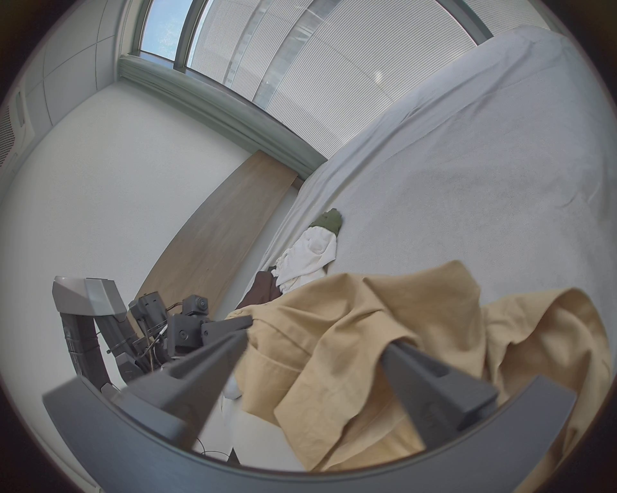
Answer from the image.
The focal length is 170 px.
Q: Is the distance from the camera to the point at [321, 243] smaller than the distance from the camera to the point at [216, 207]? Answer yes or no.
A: yes
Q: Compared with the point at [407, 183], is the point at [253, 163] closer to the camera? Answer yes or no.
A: no
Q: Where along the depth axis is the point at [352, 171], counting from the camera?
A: around 19.4in
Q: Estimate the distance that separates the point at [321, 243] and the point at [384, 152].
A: around 12.6in
